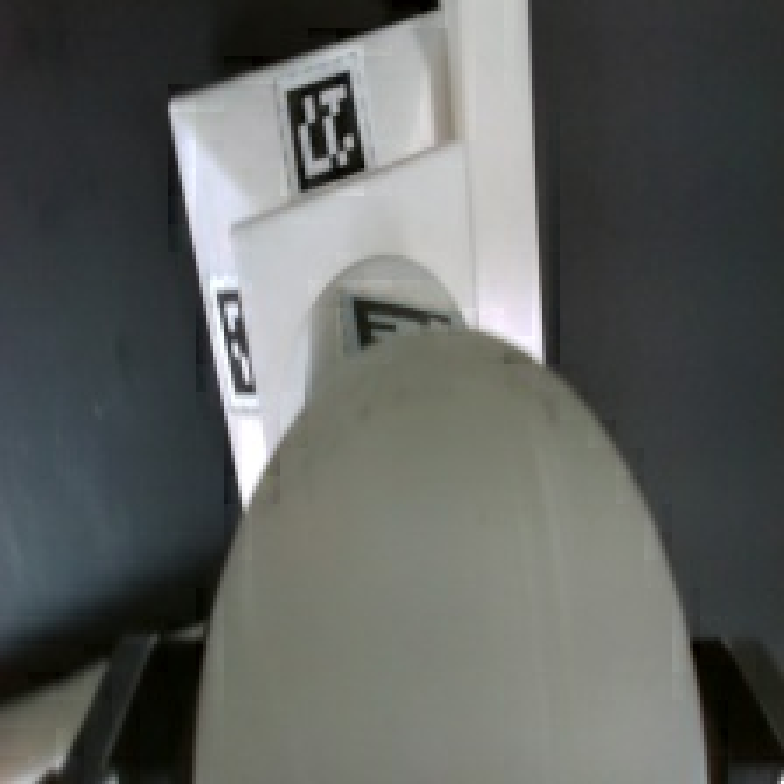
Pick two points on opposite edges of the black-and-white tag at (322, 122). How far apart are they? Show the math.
True size ≈ 2.6 cm
Edge pixels: (281, 130), (364, 116)
Size in pixels = √((364 − 281)² + (130 − 116)²) = 84 px
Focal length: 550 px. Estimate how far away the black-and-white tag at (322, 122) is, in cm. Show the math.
Depth = focal length × true size / size in pixels = 550 × 2.6 / 84 = 17.0 cm
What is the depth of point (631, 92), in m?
0.20
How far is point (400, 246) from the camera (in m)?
0.14
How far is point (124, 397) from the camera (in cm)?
19.9
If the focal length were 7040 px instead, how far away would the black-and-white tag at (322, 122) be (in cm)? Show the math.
Depth = focal length × true size / size in pixels = 7040 × 2.6 / 84 = 217.9 cm
